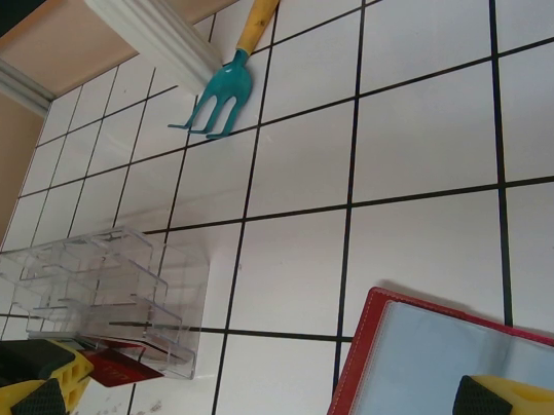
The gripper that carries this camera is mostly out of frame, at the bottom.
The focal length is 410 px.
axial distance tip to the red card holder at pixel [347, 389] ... 12.3 centimeters
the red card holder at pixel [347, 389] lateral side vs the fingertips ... Right
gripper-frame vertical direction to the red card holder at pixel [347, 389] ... Down
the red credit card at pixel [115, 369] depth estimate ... 31.0 centimeters
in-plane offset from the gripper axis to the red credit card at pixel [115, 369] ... 10.4 centimeters to the left, 14.7 centimeters down
